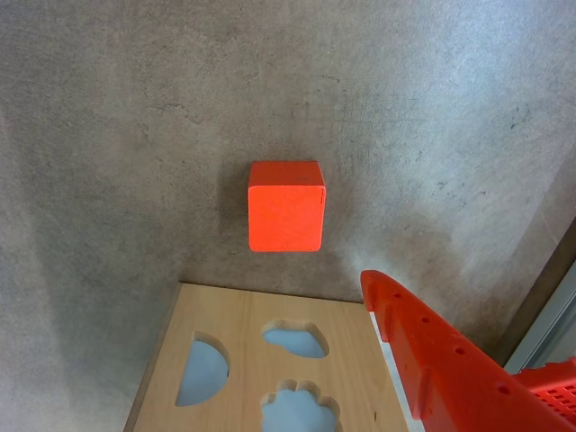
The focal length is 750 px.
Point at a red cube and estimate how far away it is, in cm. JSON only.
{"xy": [287, 206], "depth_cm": 25.4}
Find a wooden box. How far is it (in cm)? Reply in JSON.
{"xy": [244, 316], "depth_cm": 31.6}
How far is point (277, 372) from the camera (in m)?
0.286
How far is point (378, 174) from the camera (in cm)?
31.0
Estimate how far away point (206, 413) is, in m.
0.254
